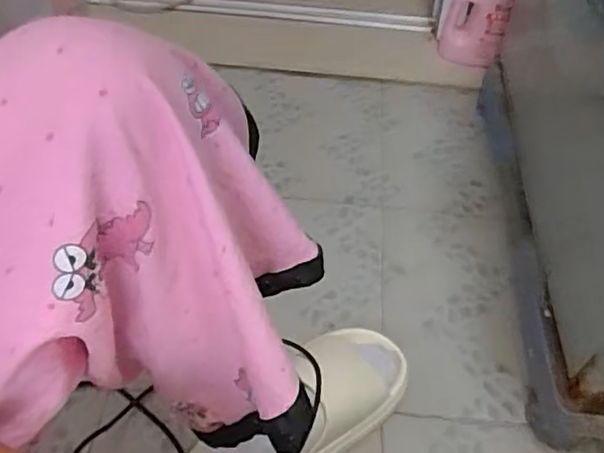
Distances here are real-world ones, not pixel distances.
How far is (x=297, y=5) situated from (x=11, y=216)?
105.2cm

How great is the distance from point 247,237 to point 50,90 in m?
0.18

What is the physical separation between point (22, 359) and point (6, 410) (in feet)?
0.13

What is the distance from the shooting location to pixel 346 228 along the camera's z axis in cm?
85.4

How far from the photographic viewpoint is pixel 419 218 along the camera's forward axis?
2.832 ft

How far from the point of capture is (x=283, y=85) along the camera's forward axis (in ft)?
3.53

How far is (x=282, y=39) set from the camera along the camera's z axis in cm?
123.8

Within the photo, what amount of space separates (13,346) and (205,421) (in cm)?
22.0

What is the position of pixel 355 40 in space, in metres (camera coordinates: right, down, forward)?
(0.113, -0.393, 1.217)

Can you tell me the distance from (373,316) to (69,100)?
22.29 inches

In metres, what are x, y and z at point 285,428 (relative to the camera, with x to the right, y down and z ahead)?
(-0.010, 0.137, 0.427)

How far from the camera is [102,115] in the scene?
0.29 meters

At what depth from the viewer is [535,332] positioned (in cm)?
70.3

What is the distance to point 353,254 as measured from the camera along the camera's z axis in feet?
2.72

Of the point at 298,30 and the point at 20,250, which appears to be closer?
the point at 20,250

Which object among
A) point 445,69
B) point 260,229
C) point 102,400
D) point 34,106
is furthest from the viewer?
point 445,69

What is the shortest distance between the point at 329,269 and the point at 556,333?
28.9cm

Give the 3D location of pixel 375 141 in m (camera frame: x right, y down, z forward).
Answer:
(0.126, -0.145, 0.995)

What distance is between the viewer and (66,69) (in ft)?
0.93

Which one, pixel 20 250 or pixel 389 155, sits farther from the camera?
pixel 389 155

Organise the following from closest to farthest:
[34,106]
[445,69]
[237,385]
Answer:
[34,106] < [237,385] < [445,69]

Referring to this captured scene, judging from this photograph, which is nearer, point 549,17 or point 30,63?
point 30,63

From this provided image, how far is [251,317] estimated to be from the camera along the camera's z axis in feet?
1.26
